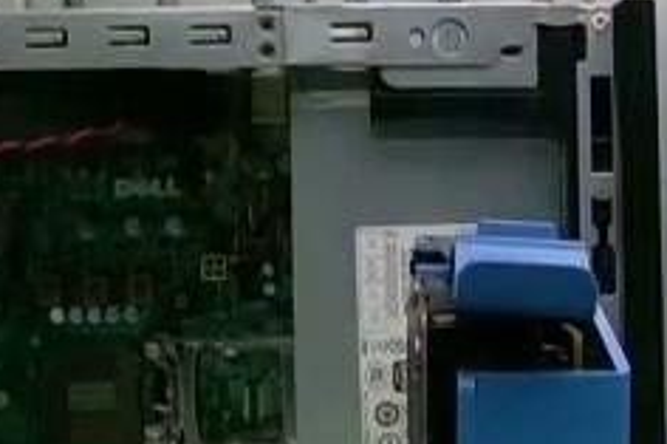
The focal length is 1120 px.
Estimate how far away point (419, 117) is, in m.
0.316
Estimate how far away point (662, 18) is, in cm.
47.9
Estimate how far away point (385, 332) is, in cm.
31.4
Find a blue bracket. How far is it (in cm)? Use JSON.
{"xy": [541, 431], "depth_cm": 12.6}
